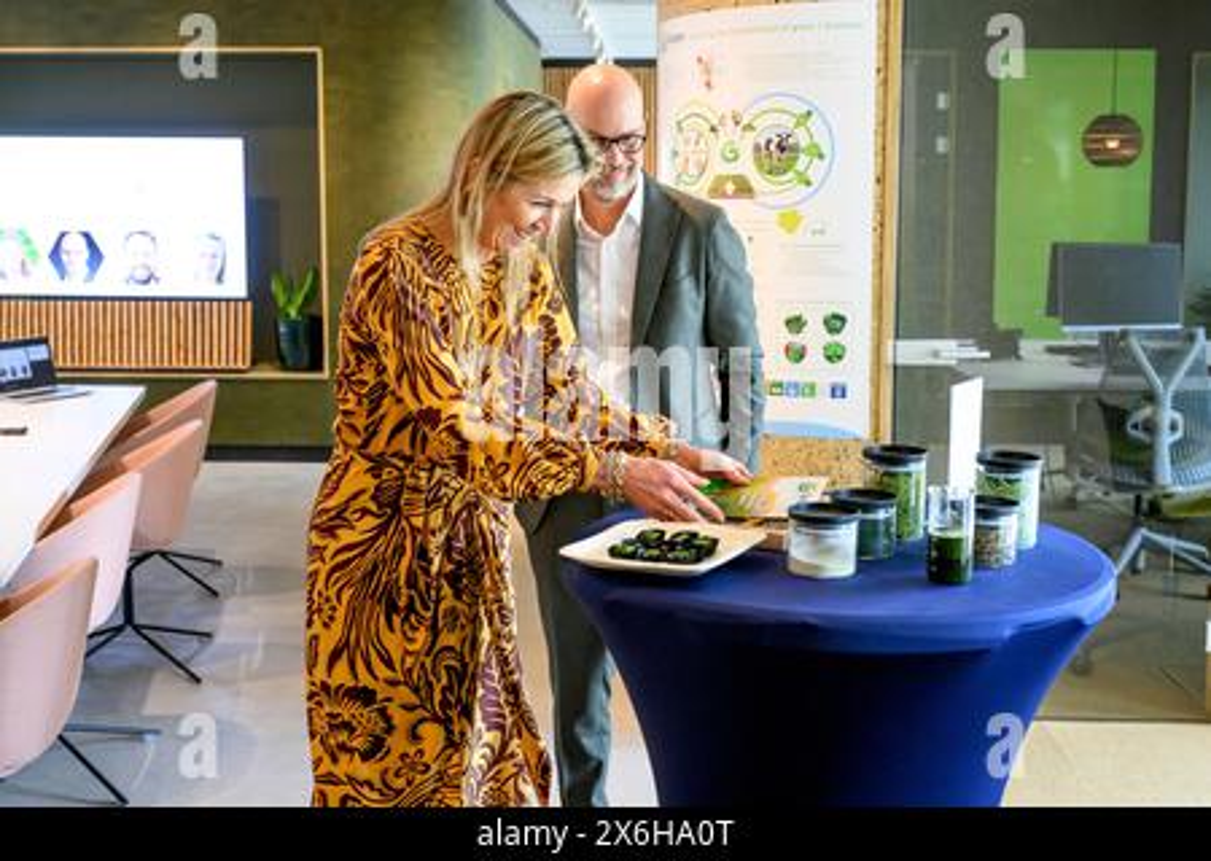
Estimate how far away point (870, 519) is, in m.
2.240
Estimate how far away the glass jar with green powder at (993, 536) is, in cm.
220.3
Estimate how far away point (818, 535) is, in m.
2.125
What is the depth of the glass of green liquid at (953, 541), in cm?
209.6
